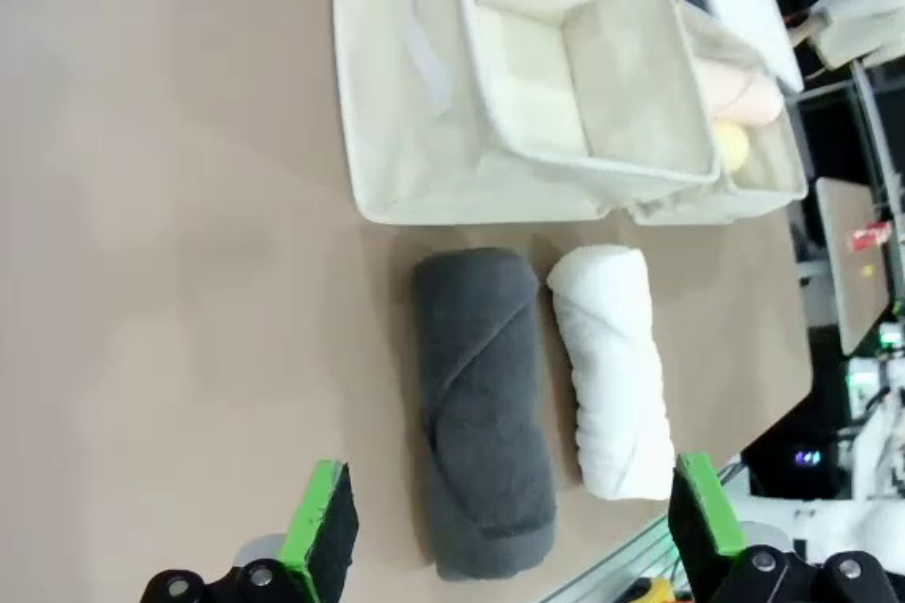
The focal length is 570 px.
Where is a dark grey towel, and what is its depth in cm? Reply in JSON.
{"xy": [476, 295], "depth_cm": 35.1}
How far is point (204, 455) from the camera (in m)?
0.28
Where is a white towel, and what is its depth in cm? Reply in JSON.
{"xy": [597, 283], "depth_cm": 43.6}
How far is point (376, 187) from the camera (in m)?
0.36
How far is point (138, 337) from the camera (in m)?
0.26
